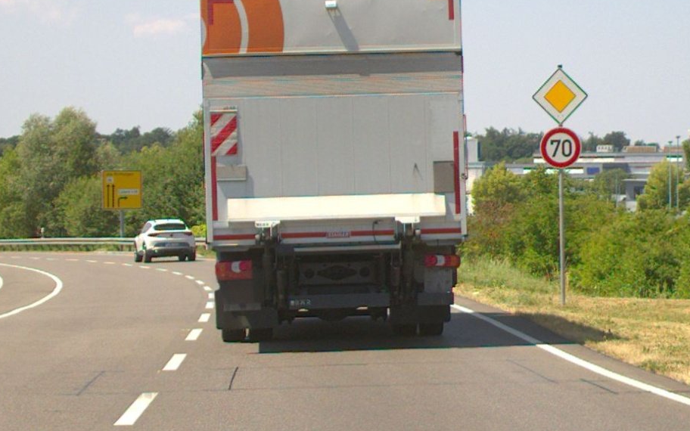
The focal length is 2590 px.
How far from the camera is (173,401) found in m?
18.3

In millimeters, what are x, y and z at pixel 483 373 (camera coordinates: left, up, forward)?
(-1086, -1244, 20431)

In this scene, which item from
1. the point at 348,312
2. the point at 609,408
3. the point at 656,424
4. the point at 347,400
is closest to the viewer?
the point at 656,424

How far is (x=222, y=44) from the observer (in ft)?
79.9

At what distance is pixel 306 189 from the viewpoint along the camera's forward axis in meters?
24.6

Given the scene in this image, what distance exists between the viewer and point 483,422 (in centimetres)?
1606

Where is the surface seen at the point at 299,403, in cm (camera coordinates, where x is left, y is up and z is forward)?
(31, -130, 1808)

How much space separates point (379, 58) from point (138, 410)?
7842mm

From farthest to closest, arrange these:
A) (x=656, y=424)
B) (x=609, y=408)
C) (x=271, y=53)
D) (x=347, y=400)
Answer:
(x=271, y=53), (x=347, y=400), (x=609, y=408), (x=656, y=424)

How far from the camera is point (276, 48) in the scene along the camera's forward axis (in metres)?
24.6

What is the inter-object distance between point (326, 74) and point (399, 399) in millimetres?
7148

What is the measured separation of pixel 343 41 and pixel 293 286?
95.2 inches

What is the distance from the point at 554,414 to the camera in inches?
658

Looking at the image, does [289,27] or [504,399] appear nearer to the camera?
[504,399]

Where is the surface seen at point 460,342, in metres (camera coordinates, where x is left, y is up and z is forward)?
(-1.14, -1.25, 25.52)

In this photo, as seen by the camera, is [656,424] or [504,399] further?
[504,399]

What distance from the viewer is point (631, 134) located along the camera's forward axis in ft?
120

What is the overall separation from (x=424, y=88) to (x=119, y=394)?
6502 millimetres

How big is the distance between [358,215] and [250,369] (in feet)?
7.94

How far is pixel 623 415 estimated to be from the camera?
650 inches

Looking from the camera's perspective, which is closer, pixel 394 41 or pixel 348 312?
pixel 394 41

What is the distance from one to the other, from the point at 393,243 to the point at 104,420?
7912 millimetres

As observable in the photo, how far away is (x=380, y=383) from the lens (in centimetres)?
1970
